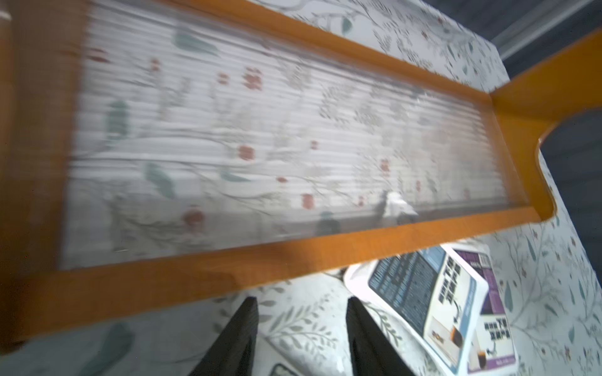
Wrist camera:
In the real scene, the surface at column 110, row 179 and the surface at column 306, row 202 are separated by 0.116 m, point to point.
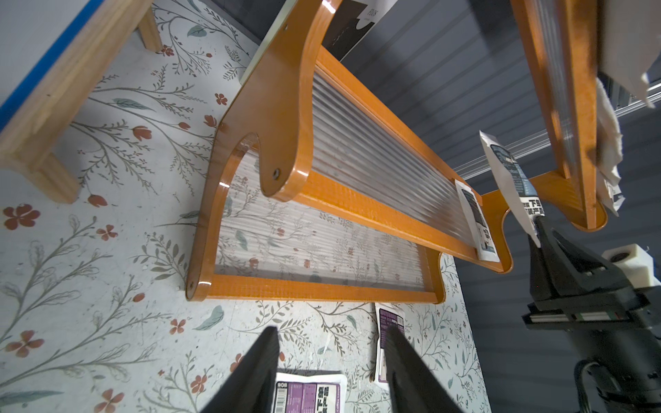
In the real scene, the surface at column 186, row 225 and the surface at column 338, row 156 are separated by 0.168 m, point to point.
